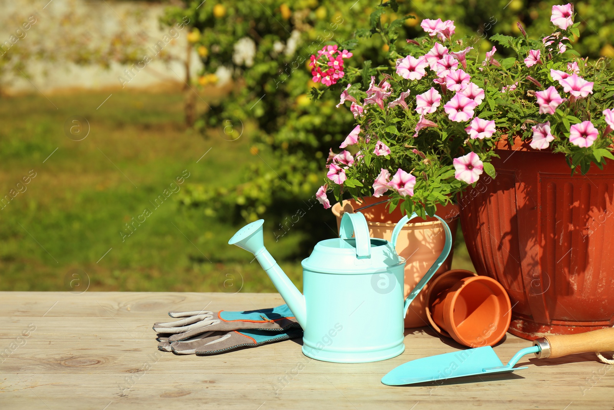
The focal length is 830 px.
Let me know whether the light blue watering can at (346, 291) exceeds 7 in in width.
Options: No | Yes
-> Yes
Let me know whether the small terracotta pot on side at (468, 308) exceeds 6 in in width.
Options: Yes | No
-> No
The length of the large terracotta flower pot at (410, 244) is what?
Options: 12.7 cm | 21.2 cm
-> 21.2 cm
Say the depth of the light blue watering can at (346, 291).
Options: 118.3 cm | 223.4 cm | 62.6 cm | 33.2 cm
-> 118.3 cm
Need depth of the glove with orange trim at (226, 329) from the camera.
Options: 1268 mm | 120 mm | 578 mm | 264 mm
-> 1268 mm
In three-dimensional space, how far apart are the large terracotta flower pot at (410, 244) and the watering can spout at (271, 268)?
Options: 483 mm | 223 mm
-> 223 mm
